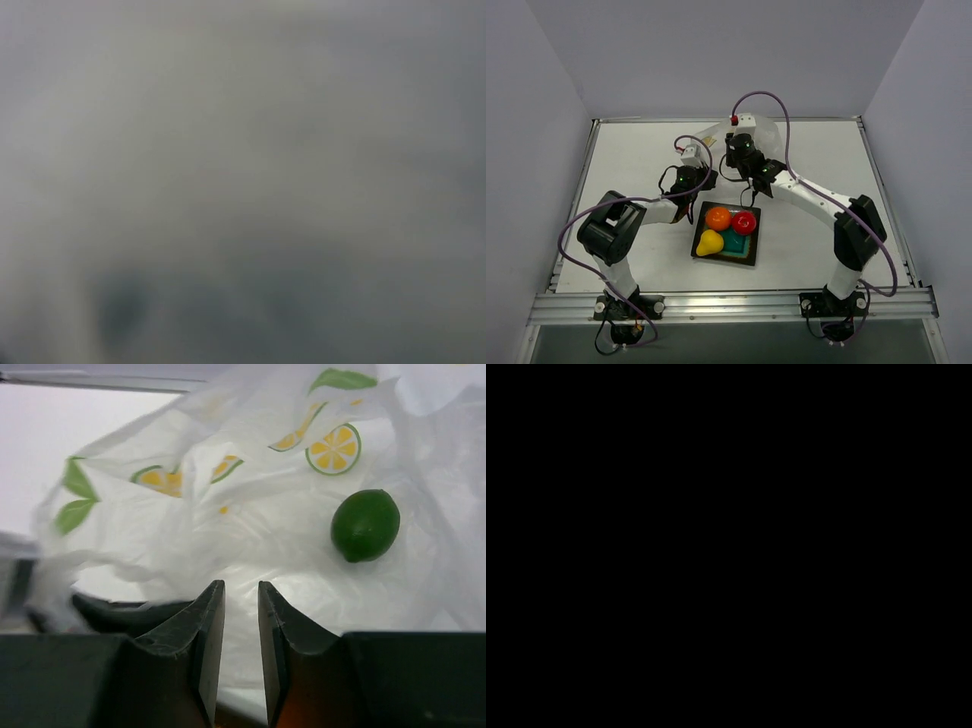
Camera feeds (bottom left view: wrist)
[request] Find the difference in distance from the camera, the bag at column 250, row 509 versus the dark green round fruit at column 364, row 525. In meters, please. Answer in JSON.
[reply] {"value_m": 0.075}
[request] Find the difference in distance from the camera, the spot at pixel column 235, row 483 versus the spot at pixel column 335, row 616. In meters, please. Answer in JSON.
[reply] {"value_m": 0.059}
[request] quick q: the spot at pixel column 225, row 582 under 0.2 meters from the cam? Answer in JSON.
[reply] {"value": false}
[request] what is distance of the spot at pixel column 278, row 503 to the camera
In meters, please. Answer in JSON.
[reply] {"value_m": 0.367}
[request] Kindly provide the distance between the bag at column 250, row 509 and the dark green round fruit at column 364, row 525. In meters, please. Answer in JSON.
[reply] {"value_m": 0.136}
